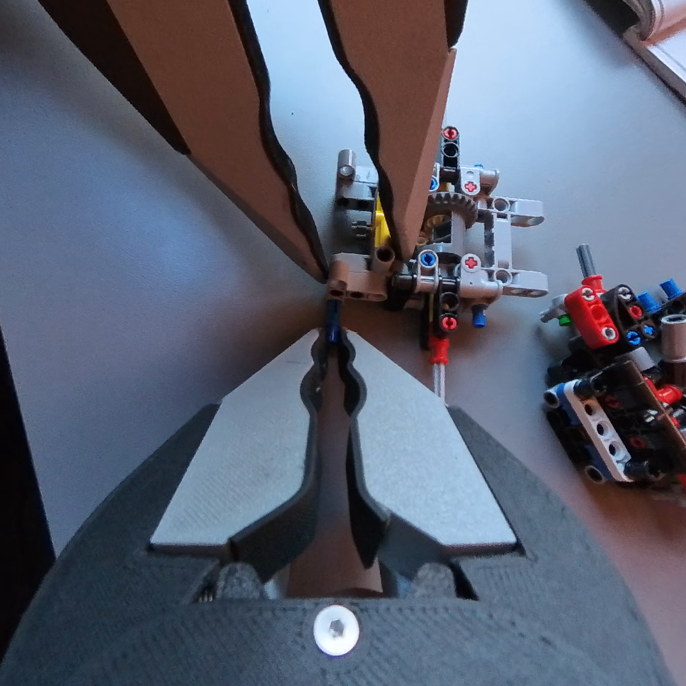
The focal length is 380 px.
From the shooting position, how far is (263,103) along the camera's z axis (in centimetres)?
10.3

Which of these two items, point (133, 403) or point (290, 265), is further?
point (290, 265)

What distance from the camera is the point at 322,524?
13.3cm

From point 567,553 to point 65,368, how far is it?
0.162 metres

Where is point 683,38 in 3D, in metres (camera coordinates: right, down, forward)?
(0.189, -0.167, 0.228)

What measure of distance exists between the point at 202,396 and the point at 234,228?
0.238 feet

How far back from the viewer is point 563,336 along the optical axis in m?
0.169

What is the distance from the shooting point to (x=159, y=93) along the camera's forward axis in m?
0.097

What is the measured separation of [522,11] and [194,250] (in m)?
0.226

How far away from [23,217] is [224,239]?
79 millimetres

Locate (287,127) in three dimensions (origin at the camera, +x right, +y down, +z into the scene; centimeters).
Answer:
(-2.6, -9.9, 18.3)

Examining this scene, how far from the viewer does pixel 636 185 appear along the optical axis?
20.0cm

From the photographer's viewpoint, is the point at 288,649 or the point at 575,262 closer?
the point at 288,649

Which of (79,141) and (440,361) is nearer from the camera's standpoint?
(440,361)

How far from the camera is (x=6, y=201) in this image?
15.4 cm

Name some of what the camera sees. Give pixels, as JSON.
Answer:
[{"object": "thin dark blue pin", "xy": [332, 325]}]

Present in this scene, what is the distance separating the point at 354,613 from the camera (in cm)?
4.9

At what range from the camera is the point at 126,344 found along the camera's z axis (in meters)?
0.144
